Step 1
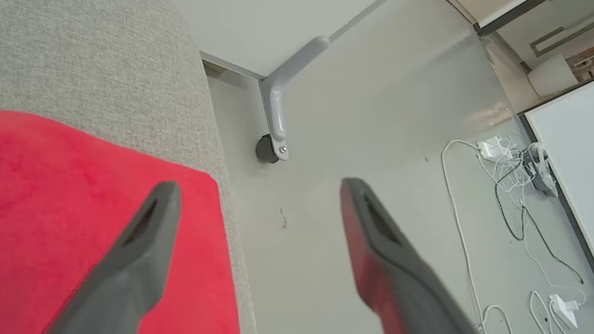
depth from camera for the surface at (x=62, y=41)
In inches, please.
8.7 inches, roughly.

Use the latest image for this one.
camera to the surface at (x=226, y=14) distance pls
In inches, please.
I'd say 27.9 inches.

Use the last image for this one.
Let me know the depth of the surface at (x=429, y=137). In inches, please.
Looks like 76.9 inches.

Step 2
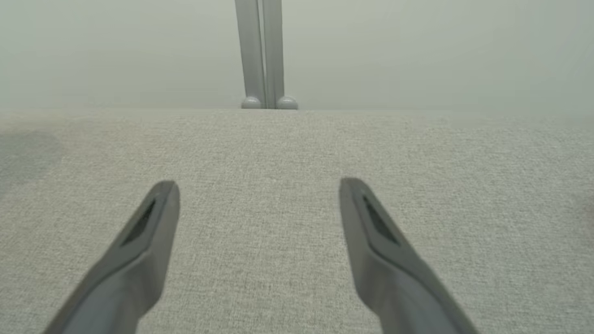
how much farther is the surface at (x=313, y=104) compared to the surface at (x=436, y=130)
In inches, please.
13.8 inches.

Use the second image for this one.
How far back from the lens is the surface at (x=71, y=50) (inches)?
Around 28.7 inches.

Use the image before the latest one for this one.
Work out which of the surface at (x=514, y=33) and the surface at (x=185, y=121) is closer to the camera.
It looks like the surface at (x=185, y=121) is nearer.

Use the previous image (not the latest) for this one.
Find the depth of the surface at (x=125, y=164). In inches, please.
Close to 7.9 inches.

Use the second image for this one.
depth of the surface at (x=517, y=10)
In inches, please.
Close to 24.7 inches.

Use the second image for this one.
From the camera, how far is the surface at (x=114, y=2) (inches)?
It's 26.3 inches away.

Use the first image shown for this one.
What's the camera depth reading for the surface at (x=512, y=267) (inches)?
Approximately 78.4 inches.

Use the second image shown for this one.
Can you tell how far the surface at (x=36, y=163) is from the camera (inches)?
About 13.9 inches from the camera.

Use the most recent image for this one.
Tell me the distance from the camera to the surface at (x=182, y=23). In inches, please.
26.8 inches from the camera.

